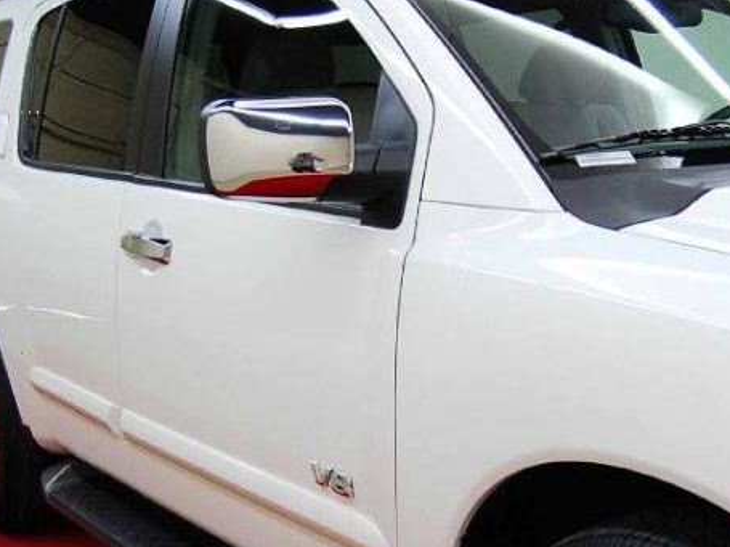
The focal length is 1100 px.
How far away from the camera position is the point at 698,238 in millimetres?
1378

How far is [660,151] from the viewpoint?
66.9 inches

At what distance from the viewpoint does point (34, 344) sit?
112 inches

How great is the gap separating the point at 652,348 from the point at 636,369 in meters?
0.03

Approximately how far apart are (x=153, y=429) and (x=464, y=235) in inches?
39.1

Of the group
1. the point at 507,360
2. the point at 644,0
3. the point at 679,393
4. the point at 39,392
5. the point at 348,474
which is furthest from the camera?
the point at 39,392

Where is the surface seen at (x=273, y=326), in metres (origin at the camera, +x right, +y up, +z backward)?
(-0.15, -0.09, -1.89)

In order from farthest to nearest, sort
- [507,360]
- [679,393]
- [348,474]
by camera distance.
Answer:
[348,474] > [507,360] > [679,393]

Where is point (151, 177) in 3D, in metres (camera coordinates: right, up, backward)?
(-0.44, 0.19, -2.36)

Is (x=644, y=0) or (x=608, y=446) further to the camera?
(x=644, y=0)

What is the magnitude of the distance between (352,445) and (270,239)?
1.30ft

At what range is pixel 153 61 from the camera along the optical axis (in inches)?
97.0

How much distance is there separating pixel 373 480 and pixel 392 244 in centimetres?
37

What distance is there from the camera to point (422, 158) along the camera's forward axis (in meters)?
1.70

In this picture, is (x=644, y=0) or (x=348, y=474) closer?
(x=348, y=474)

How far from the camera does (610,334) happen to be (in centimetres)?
132

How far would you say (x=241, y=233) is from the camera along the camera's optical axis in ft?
6.54

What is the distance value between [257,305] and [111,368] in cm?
65

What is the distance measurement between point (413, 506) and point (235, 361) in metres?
0.52

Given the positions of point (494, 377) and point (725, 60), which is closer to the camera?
point (494, 377)

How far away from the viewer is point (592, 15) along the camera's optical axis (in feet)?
6.65

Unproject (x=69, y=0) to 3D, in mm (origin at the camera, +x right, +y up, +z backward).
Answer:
(-749, 692, -2985)

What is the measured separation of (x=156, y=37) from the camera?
8.13 ft
